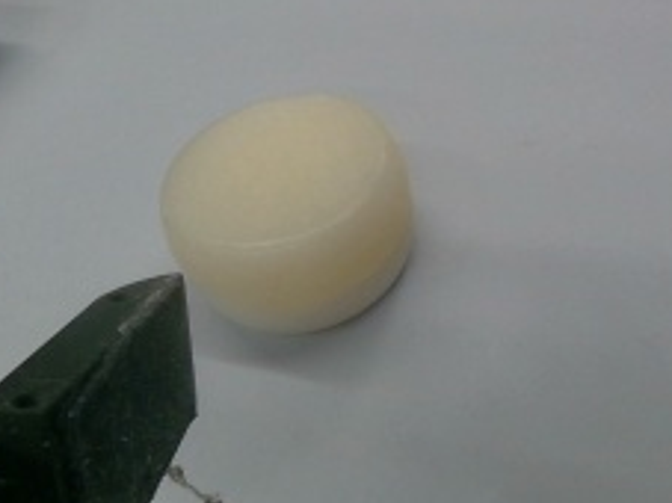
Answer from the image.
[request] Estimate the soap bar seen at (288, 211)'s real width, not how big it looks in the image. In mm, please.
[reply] 61 millimetres
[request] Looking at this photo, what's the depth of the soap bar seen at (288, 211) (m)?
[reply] 0.155 metres
